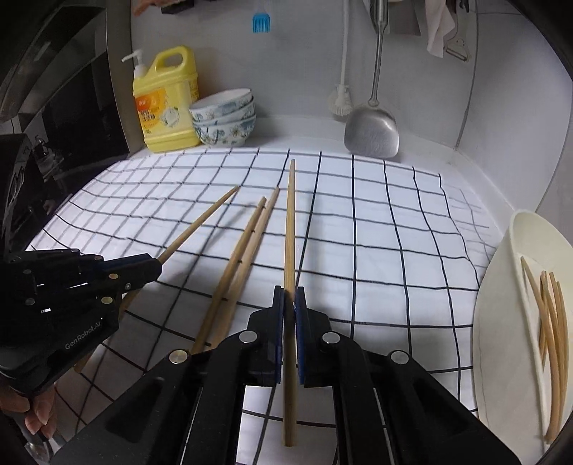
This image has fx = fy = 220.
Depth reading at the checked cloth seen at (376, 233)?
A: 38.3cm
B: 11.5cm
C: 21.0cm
C: 21.0cm
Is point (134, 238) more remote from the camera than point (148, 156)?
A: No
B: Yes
A: No
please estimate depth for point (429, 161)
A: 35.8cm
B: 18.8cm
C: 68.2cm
A: 35.8cm
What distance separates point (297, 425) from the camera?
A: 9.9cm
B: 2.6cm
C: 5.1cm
A: 9.9cm
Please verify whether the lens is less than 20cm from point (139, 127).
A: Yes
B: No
B: No
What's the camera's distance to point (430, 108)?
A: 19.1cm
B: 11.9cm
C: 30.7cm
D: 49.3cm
C: 30.7cm
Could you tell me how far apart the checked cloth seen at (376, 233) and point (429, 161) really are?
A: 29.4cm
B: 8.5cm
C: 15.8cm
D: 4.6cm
A: 29.4cm
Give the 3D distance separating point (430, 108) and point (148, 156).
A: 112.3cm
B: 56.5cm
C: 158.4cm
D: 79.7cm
B: 56.5cm
